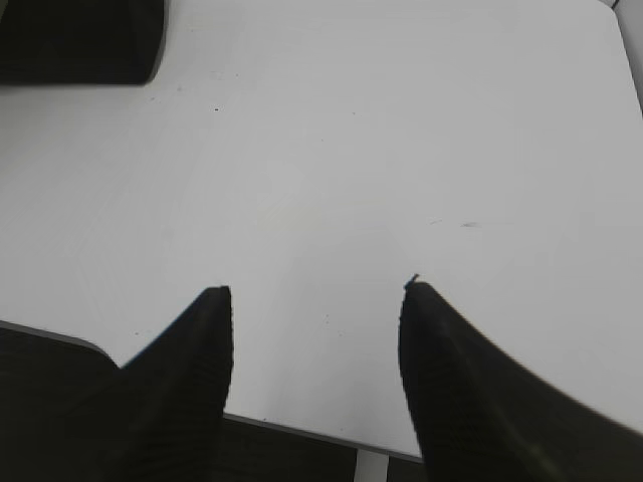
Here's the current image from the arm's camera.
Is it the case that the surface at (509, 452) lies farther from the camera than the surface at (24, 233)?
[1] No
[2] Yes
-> [1]
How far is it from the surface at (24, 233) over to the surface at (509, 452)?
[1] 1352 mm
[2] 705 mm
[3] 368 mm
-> [3]
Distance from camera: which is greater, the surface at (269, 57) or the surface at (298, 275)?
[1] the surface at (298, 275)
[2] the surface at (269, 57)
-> [2]
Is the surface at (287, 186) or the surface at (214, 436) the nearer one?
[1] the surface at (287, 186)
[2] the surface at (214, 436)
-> [2]
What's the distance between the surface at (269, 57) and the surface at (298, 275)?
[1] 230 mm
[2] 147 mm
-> [1]
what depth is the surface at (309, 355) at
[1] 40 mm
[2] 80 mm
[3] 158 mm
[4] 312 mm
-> [4]
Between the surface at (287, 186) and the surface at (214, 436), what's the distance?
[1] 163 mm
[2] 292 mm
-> [2]
